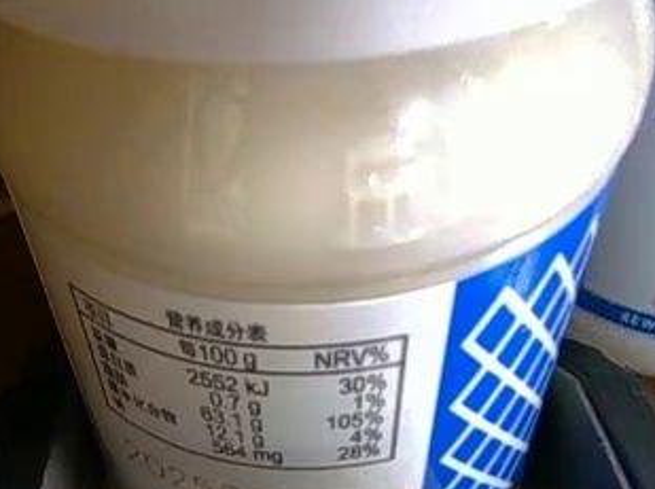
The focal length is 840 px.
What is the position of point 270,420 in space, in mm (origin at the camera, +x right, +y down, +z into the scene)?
(-5, 15, 70)

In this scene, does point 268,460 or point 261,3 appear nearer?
point 261,3

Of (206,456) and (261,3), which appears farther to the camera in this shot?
(206,456)

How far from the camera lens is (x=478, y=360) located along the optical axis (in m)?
0.070

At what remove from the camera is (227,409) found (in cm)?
6.9

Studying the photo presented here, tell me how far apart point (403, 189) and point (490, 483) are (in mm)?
43

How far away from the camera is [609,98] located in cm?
6.5

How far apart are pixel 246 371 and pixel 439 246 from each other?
0.060 ft

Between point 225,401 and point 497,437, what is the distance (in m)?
0.028

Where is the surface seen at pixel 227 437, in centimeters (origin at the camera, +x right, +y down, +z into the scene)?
(-0.9, 1.7, 7.2)

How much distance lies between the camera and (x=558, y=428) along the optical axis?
0.300ft

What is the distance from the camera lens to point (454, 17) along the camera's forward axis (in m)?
0.053

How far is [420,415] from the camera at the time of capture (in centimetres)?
7.2

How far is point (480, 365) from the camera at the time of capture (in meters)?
0.071

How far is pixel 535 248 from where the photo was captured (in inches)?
2.60

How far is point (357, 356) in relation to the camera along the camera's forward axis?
65 mm

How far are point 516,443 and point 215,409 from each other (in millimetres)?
34

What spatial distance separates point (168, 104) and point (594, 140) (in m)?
0.032

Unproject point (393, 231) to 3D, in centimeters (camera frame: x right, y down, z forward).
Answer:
(0.4, -0.1, 5.9)

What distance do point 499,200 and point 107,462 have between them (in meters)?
0.057
